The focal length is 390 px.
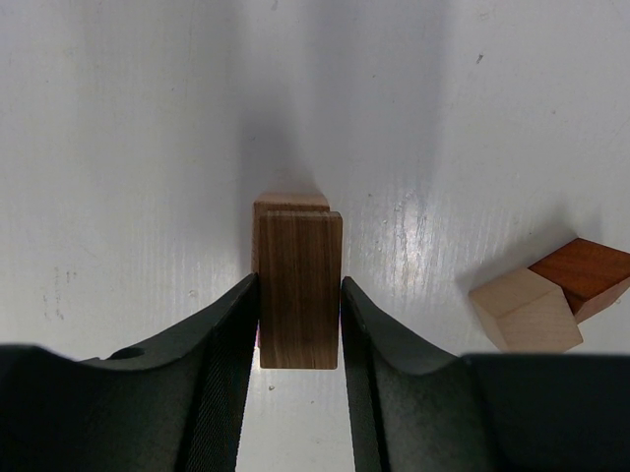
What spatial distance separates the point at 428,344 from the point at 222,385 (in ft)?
0.165

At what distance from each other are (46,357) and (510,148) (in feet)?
0.603

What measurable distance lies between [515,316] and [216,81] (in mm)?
161

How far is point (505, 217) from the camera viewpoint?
179 mm

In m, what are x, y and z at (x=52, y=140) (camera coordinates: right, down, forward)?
(-0.114, -0.043, 0.167)

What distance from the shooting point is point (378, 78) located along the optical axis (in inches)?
6.45

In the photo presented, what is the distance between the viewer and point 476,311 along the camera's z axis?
18.8 centimetres

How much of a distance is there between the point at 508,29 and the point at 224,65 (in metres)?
0.120

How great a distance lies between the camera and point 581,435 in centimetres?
3.0

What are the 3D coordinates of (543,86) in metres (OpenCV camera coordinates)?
(0.100, -0.066, 0.166)

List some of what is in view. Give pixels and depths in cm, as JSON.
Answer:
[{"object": "dark brown block", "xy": [300, 247], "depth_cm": 13.6}]

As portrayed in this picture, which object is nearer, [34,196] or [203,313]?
[203,313]

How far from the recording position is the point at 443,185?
6.90 inches

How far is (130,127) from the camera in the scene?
16.7 cm

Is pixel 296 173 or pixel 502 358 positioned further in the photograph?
pixel 296 173

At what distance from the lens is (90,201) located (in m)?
0.174

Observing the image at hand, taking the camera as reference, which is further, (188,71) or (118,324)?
(118,324)

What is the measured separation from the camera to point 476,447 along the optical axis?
3.2 centimetres
